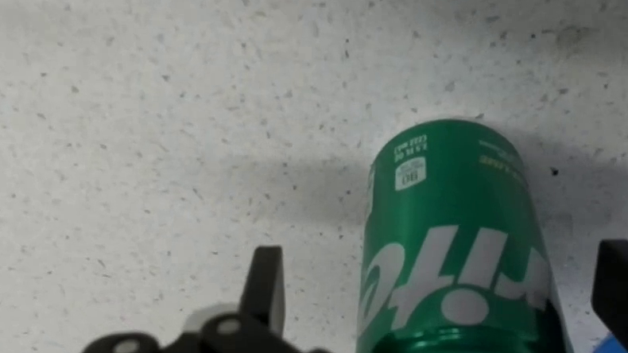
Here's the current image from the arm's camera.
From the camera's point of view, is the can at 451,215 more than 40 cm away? no
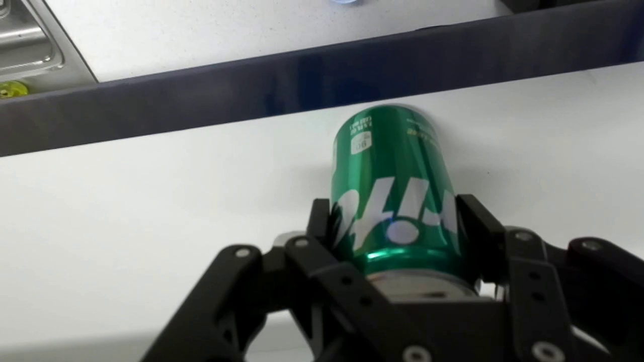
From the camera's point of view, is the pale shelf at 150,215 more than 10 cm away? yes
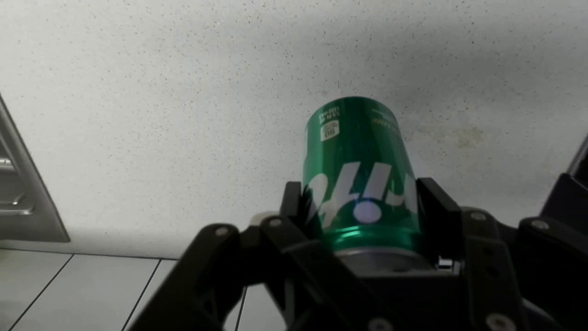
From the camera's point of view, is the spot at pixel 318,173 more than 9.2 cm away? yes
